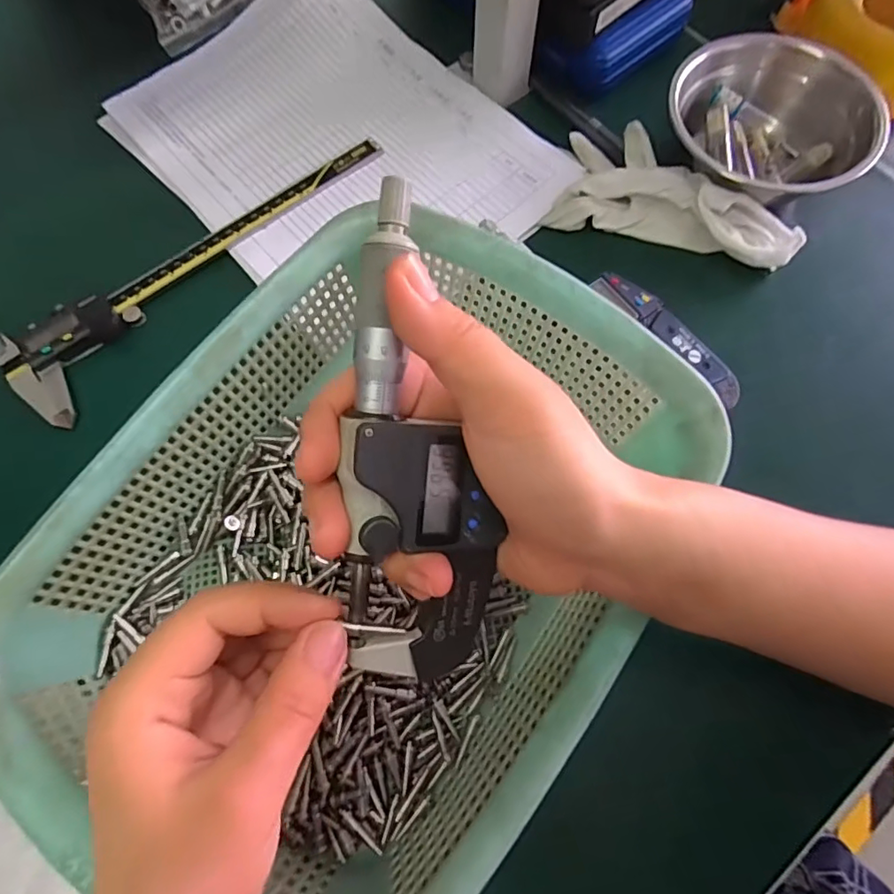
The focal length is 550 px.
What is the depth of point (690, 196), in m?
0.347
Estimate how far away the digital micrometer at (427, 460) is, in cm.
17.3
